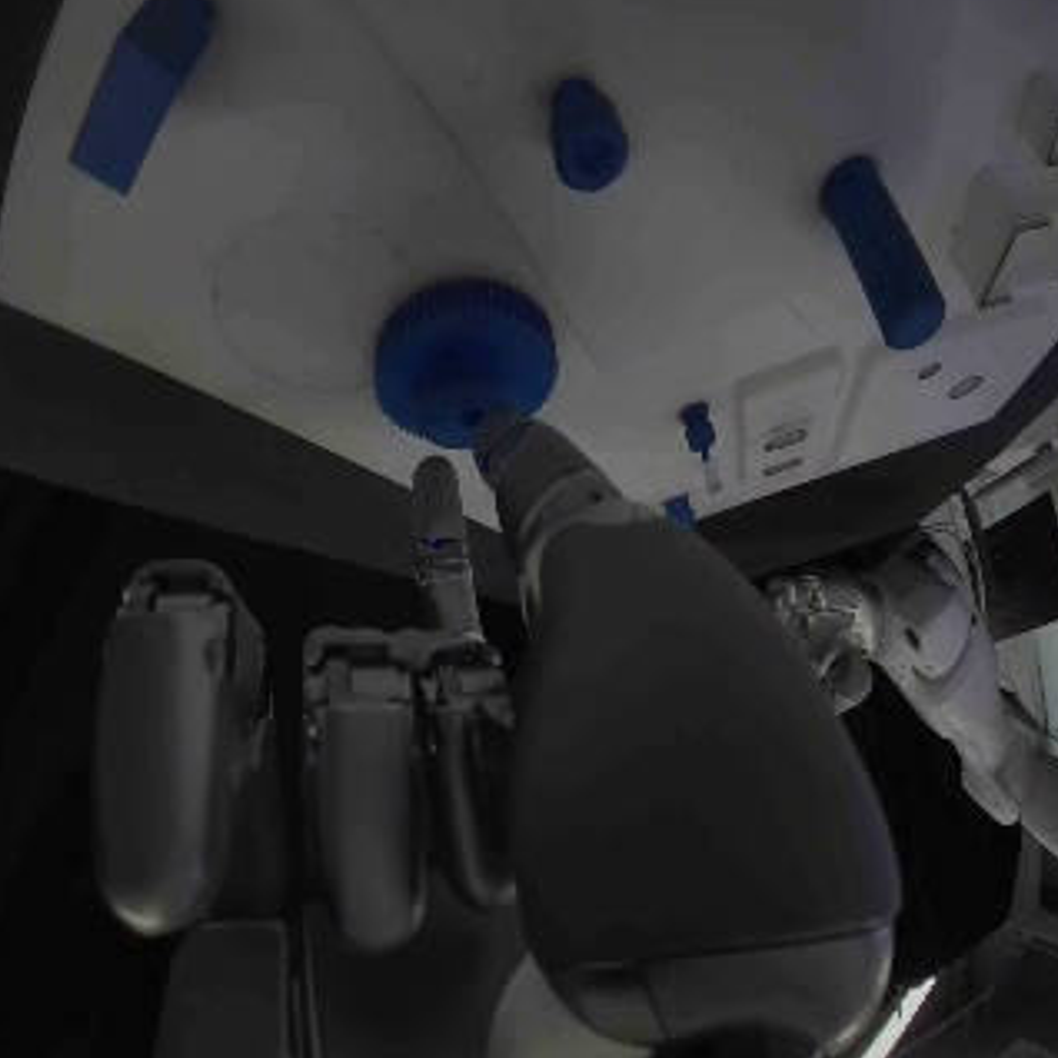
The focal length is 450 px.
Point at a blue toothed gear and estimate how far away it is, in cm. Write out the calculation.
Position in the image: (450, 354)
Endpoints: (380, 407), (542, 314)
Size in the image = sqrt((542 - 380)^2 + (407 - 314)^2) = 187 px
Physical size: about 5.4 cm
Depth = focal length * physical size / size in the image = 450 * 5.4 / 187 = 13.0 cm
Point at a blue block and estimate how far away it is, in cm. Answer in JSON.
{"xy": [906, 301], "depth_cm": 6.9}
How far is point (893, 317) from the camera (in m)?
0.073
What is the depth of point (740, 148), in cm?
7.4
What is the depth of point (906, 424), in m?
0.227
